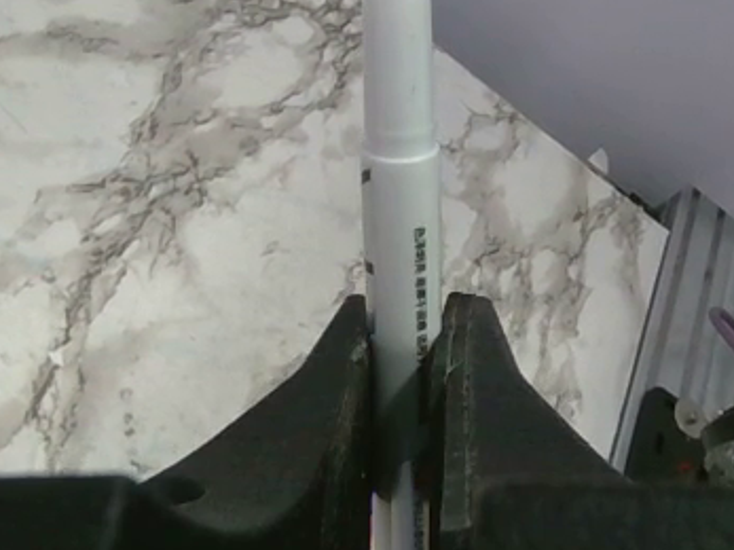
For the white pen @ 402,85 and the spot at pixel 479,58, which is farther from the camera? I think the spot at pixel 479,58.
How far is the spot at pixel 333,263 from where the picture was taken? I'd estimate 0.563 metres.
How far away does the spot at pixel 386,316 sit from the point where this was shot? About 0.120 metres from the camera.
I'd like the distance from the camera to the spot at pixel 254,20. It's roughly 0.622 metres from the lens.
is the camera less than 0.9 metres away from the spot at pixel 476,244 yes
